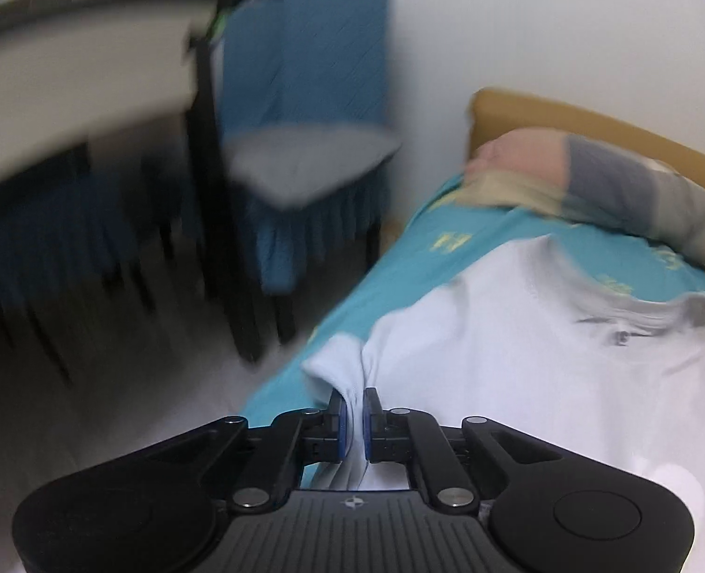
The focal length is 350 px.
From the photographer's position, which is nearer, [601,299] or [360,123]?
[601,299]

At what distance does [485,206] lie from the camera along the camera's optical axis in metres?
0.470

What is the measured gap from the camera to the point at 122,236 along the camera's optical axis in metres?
0.780

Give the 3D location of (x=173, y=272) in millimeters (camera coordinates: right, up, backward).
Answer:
(-637, 56, -1135)

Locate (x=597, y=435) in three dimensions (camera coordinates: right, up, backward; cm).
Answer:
(13.7, -8.0, -14.6)

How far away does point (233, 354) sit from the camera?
82.2 centimetres

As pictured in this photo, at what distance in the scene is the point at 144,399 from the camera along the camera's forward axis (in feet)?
2.272

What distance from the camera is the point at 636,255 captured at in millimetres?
361

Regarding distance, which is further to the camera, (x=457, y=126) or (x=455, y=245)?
(x=457, y=126)

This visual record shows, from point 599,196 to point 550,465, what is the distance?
528 millimetres

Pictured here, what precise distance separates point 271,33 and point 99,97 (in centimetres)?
86.7

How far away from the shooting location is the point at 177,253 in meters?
1.253

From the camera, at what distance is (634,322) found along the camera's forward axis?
0.686ft

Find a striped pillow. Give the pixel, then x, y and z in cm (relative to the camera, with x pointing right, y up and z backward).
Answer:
[633, 191], at (43.4, 15.7, -40.0)

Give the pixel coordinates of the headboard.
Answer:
(586, 121)

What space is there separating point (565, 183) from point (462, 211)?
181mm

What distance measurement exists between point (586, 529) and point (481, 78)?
1.043m

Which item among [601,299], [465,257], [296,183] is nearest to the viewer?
[601,299]

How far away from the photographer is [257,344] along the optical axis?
80.9cm
